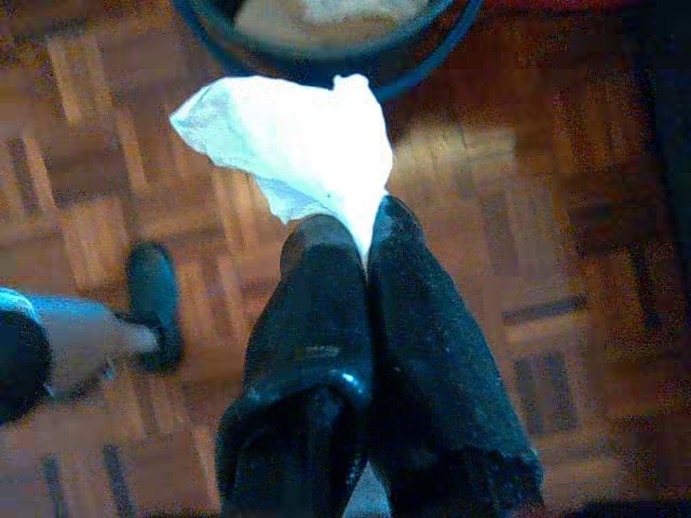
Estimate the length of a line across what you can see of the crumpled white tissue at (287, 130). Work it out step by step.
Physical size ≈ 3.9 cm
Opposite edges: (204, 87), (386, 182)
Size in pixels = √((386 − 204)² + (182 − 87)²) = 205 px
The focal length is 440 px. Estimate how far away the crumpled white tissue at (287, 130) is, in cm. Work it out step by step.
Distance from the camera = focal length × physical size / size in pixels = 440 × 3.9 / 205 = 8.4 cm
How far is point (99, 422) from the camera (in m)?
0.66
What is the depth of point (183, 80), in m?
0.62
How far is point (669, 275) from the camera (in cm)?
58.4
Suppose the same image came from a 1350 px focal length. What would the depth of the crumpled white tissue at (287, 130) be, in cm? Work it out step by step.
Distance from the camera = focal length × physical size / size in pixels = 1350 × 3.9 / 205 = 25.7 cm
